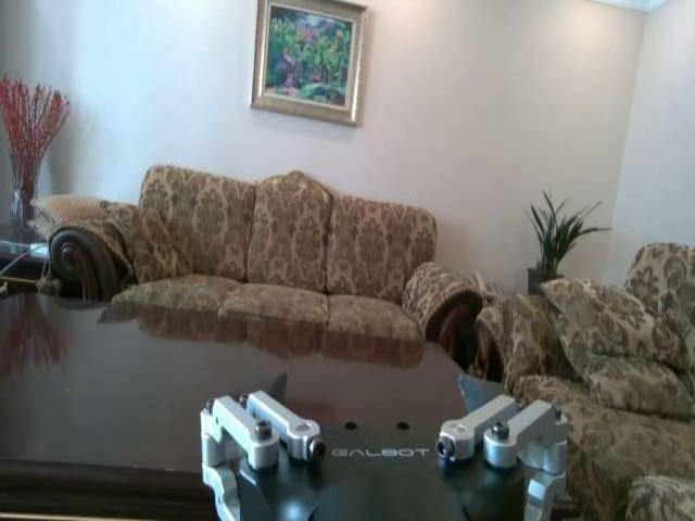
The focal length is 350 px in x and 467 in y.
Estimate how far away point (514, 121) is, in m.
2.814
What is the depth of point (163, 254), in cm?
209.1
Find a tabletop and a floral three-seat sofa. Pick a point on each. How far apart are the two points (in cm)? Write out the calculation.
Tabletop: at (162, 370), depth ≈ 101.5 cm
Floral three-seat sofa: at (282, 249), depth ≈ 244.9 cm
Difference in the image plane ≈ 32.6 cm
Depth difference = 244.9 − 101.5 = 143.4 cm
Straight-line distance = √(difference in the image plane² + depth difference²) = √(32.6² + 143.4²) = 147.1 cm
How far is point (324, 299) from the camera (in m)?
2.294
